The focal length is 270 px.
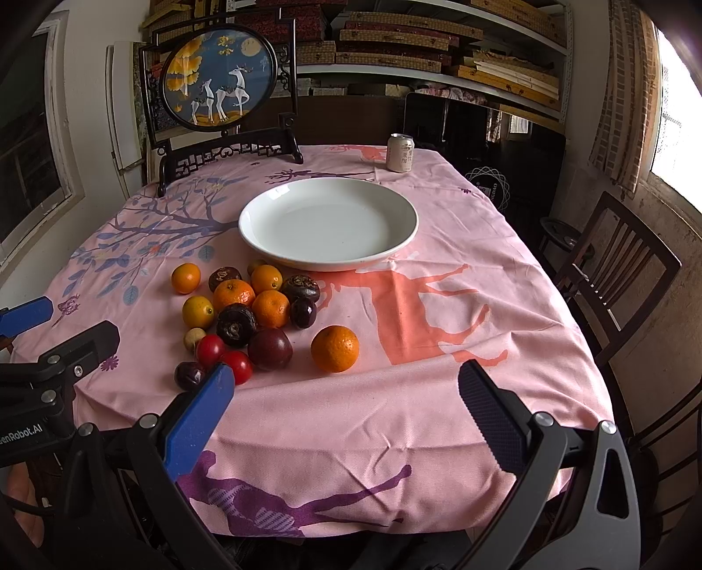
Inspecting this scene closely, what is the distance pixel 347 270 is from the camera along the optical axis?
1.074 ft

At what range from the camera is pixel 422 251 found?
1.163 ft

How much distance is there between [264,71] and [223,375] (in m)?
0.72

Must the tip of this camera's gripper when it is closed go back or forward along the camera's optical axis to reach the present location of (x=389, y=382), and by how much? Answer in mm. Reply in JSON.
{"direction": "forward", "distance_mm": 79}

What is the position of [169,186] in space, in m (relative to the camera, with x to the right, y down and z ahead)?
(-0.470, -0.264, 0.564)

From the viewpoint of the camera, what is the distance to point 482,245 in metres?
0.36

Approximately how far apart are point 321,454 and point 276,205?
1.217 feet

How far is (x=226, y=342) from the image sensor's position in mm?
230

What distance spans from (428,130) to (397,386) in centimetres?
127.0

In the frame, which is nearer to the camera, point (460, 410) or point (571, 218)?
point (460, 410)

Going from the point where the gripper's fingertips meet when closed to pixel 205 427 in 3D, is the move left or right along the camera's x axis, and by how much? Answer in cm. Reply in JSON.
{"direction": "left", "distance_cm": 5.2}

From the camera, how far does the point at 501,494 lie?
0.13 metres

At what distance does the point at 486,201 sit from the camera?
0.49m

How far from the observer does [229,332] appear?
230 mm

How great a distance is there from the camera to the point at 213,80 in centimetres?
45.3

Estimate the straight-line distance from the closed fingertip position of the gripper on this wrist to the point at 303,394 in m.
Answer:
0.09

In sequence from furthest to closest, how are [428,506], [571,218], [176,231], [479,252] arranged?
1. [571,218]
2. [176,231]
3. [479,252]
4. [428,506]

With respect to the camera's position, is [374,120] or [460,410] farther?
[374,120]

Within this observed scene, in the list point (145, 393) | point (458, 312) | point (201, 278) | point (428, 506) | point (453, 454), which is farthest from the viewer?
point (201, 278)

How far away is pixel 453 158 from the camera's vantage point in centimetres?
117.3

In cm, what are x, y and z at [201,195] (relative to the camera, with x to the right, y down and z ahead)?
(-31.5, -19.5, 49.8)

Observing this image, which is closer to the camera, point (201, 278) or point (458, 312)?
point (458, 312)

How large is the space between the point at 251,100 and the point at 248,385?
0.67m

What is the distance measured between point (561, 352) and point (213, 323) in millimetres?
373

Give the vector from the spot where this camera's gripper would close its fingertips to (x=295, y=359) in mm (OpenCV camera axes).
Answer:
(-47, 29, 104)

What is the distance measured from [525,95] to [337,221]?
1.42 meters

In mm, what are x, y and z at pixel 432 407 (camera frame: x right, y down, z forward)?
(68, 97, 192)
